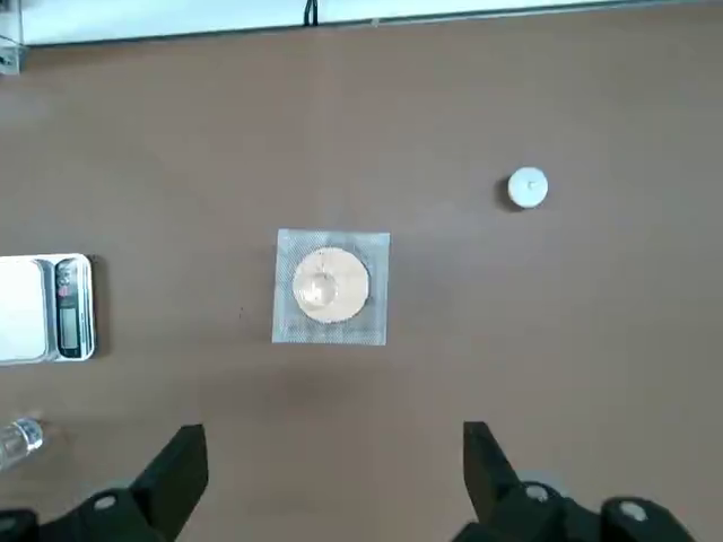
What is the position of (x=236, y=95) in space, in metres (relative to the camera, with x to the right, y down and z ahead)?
(-0.178, -0.250, 0.613)

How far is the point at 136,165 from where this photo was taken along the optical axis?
0.618 metres

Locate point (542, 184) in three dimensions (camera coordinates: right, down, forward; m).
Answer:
(0.236, -0.116, 0.572)

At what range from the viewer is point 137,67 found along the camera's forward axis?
2.028ft

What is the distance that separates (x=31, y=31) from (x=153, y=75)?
0.642 ft

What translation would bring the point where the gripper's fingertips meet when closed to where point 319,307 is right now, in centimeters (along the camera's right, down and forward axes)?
(-3.9, -1.7, 32.2)

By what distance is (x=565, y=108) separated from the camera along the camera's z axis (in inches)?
23.44

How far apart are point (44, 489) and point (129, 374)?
20.8 centimetres

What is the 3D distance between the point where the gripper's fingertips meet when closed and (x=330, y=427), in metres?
0.483

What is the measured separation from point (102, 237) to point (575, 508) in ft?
2.223

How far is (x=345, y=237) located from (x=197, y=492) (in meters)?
0.372

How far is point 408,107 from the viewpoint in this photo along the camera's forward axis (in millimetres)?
604

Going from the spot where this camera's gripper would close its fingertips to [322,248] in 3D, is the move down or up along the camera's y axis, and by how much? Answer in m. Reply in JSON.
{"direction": "up", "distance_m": 0.081}

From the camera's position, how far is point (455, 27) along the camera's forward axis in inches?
23.68

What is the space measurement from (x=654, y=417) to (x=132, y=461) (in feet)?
2.398

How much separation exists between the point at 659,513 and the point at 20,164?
0.796m

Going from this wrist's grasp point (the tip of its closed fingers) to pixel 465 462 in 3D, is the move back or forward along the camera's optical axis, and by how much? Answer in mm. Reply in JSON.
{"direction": "back", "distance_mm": 18}

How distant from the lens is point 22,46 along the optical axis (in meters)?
0.625

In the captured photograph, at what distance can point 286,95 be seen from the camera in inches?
24.02

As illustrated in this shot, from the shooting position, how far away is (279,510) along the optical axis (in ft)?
2.008

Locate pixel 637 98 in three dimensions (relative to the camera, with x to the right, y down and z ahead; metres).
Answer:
(0.375, -0.238, 0.592)

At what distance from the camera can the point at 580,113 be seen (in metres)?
0.595
